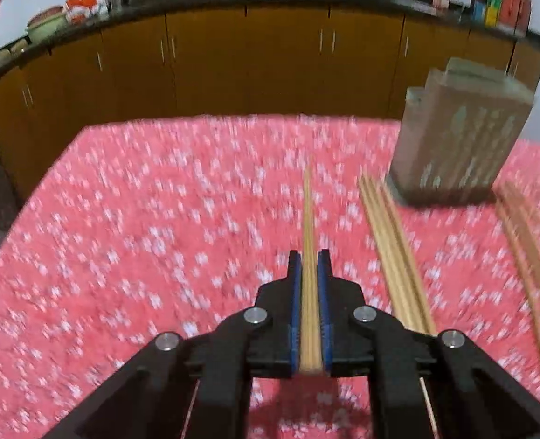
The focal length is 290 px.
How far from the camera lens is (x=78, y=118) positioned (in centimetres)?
133.5

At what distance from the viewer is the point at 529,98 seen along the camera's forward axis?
167mm

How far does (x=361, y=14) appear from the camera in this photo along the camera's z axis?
1.007 m

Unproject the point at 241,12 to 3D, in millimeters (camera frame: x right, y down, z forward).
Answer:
(-158, -894, 1015)

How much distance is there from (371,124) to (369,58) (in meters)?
1.056

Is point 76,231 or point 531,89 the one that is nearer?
point 76,231

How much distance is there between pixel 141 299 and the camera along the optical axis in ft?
0.698

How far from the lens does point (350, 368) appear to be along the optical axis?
68 mm

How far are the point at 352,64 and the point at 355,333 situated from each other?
1.408 metres

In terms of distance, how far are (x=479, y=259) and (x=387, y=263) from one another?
0.327ft

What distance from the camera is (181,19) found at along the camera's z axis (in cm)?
102.0

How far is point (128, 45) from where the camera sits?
3.540ft

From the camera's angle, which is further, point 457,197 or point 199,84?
point 199,84

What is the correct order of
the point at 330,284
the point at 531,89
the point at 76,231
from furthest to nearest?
the point at 531,89 > the point at 76,231 > the point at 330,284

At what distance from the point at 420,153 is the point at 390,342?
0.212 meters

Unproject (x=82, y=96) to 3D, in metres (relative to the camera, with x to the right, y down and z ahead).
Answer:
(-1.078, -0.633, 1.244)

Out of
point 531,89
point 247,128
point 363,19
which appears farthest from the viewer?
point 531,89

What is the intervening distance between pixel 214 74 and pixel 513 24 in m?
1.919

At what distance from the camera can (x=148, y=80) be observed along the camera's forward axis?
4.016 feet

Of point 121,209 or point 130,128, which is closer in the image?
point 121,209

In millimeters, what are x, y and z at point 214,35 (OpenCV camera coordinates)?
(-278, -815, 1089)

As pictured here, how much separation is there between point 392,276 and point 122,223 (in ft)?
0.851

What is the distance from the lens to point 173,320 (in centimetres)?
20.1
